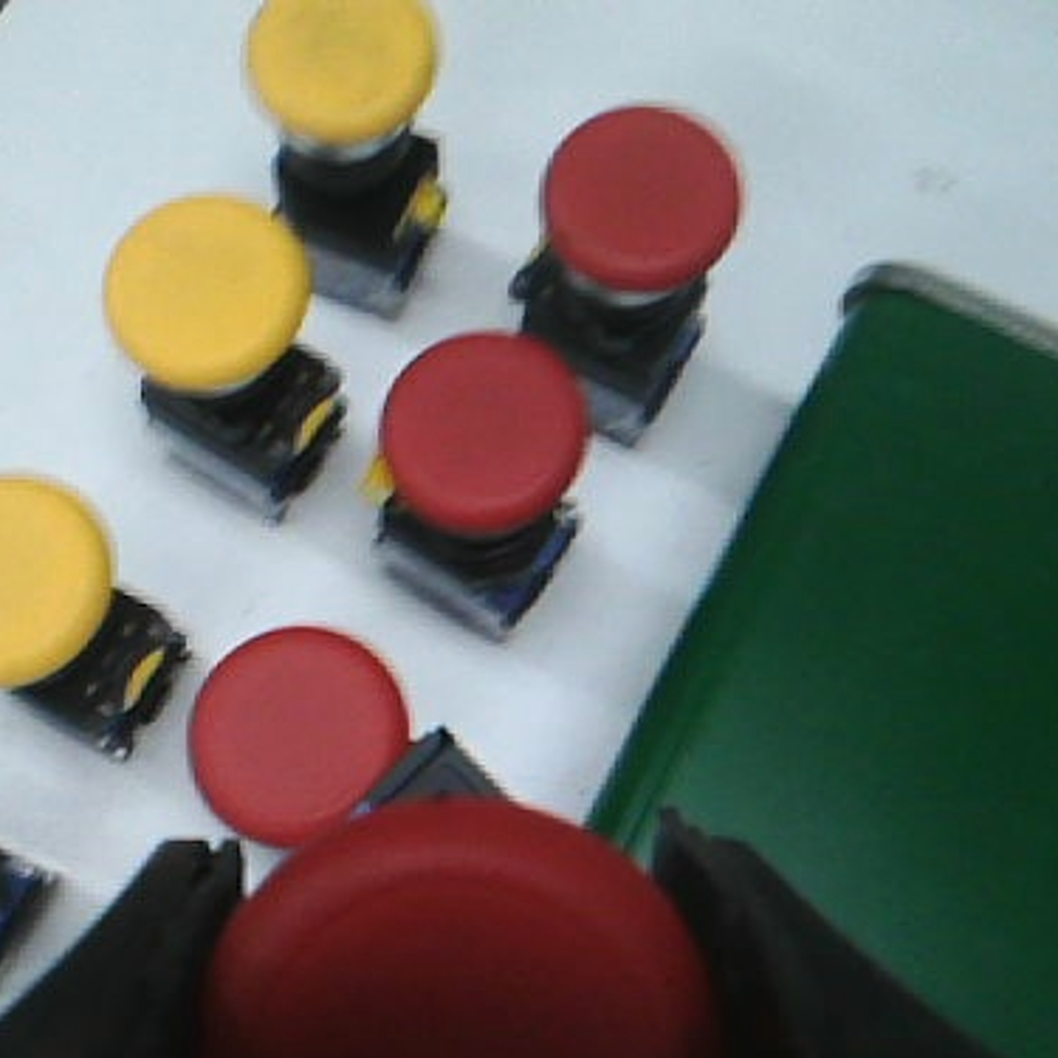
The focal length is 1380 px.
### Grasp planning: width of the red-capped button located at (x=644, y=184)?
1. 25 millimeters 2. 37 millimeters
2. 37 millimeters

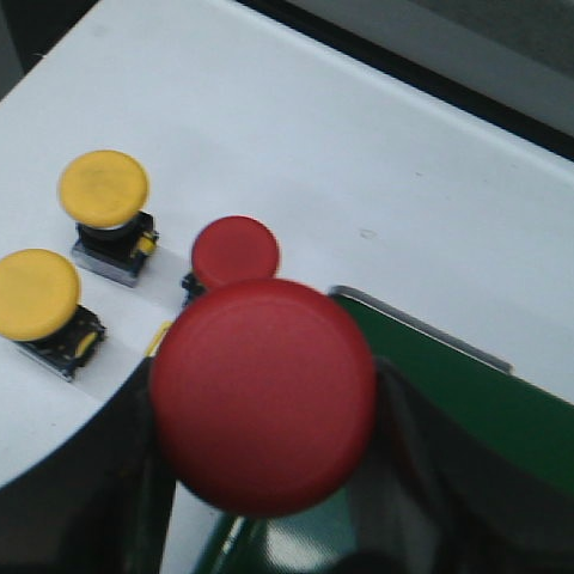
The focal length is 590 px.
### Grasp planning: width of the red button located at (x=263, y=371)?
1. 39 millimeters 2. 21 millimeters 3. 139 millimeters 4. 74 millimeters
1. 39 millimeters

